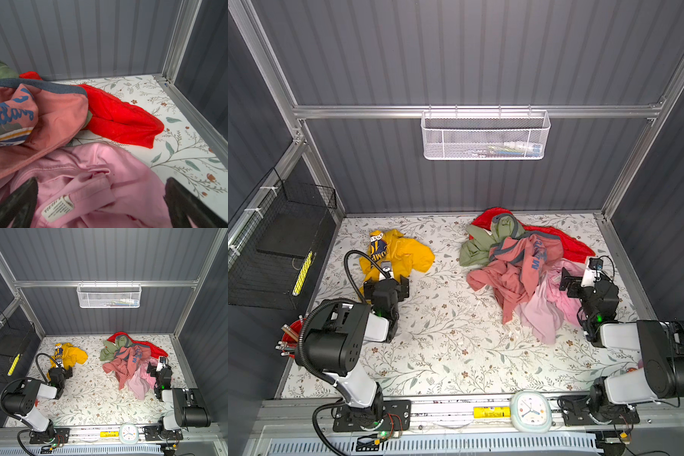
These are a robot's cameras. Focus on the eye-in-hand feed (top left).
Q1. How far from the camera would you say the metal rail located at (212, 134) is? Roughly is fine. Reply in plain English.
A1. About 28 centimetres from the camera.

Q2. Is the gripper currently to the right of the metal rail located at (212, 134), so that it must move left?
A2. No.

